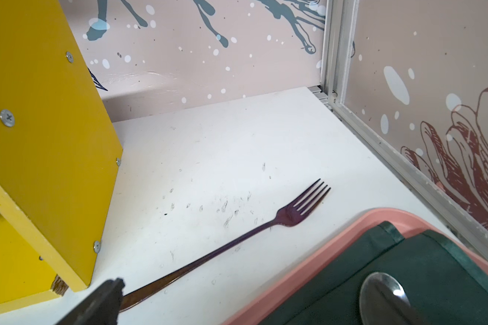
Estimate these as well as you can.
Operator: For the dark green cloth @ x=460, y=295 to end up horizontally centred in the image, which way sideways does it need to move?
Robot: left
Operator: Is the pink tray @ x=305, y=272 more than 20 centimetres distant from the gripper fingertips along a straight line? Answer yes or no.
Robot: no
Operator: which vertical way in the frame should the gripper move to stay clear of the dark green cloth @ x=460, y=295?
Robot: up
